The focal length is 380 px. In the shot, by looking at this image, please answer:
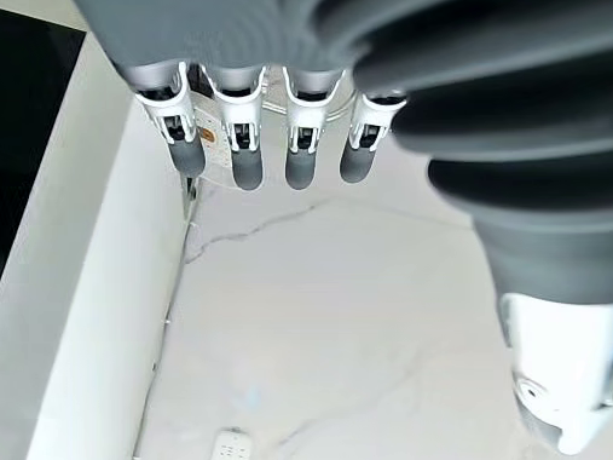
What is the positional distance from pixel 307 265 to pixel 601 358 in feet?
1.668

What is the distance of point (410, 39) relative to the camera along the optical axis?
2.60 inches

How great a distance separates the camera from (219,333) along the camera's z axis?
0.544 m

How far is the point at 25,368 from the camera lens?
0.146 metres

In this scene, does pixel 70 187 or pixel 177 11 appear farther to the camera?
pixel 70 187

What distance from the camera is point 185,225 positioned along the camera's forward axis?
1.821ft

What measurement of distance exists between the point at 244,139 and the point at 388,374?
51.9cm

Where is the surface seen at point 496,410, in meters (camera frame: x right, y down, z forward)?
(0.308, 0.293, 0.590)

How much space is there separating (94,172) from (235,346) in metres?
0.415

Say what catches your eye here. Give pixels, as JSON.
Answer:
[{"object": "pale marble wall", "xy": [372, 354]}]

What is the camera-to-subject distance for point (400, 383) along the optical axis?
0.574 metres

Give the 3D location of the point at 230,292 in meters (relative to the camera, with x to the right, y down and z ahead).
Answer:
(-0.116, 0.095, 0.567)

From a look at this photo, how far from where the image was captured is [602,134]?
5.9 cm

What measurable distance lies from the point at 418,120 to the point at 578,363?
8.8 cm

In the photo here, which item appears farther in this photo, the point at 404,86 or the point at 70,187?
the point at 70,187

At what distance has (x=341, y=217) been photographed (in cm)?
64.3

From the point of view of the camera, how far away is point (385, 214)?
2.171 ft

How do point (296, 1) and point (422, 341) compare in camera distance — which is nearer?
point (296, 1)
